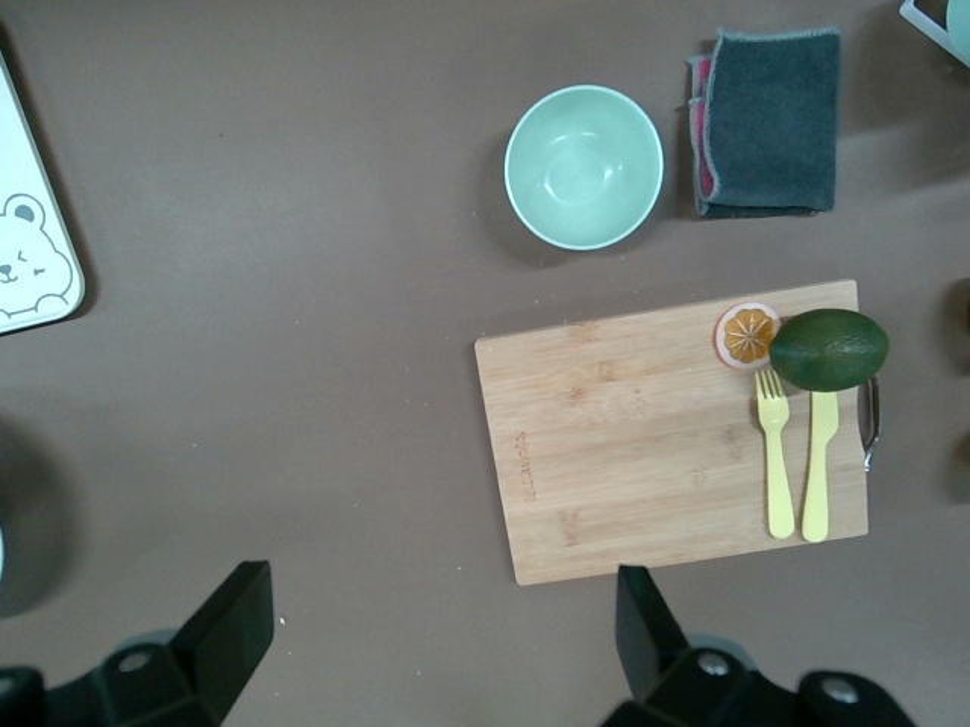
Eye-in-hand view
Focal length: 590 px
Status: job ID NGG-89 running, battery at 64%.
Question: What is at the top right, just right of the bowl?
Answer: It is a folded dark blue-grey cloth with some pink showing at its edge.

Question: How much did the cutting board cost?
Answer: I can't tell the cutting board's price from a photo.

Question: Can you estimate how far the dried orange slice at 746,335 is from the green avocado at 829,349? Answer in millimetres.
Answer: 67 millimetres

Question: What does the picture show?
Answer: A robot gripper's view of a grey-brown surface with a mint-green bowl, a folded cloth, part of a white bear-print item, and a wooden board holding a yellow fork and knife, a citrus slice and a green fruit.

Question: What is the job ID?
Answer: NGG-89

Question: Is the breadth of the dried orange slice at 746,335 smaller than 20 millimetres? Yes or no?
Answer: no

